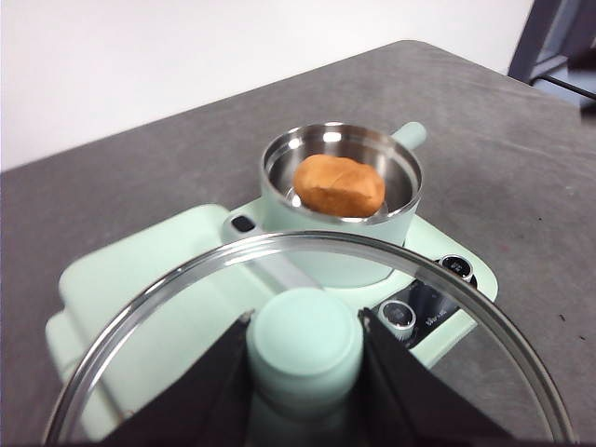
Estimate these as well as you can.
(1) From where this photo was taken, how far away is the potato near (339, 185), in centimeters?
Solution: around 40 centimeters
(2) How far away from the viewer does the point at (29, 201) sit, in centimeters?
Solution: around 56 centimeters
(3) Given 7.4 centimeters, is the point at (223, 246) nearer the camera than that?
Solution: no
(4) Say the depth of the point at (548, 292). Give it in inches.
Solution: around 19 inches
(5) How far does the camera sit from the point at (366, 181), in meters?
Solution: around 0.40 meters
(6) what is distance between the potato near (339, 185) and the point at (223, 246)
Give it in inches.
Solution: around 9 inches
